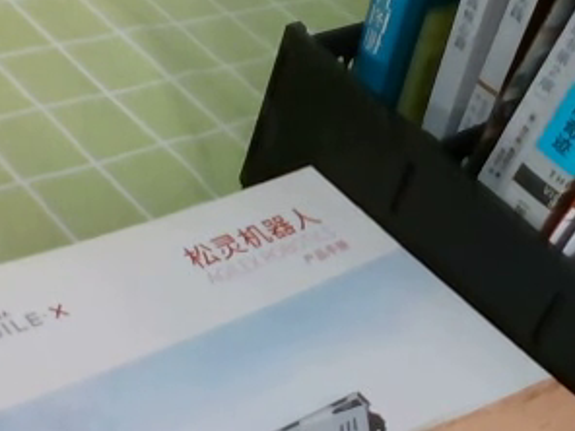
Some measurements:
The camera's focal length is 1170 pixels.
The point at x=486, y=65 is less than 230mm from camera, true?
no
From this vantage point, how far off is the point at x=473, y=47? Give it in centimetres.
46.7cm
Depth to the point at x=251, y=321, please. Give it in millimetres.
400mm
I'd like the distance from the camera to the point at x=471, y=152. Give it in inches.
18.4in
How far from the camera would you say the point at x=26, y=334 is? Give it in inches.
14.6in
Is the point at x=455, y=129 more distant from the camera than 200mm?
yes
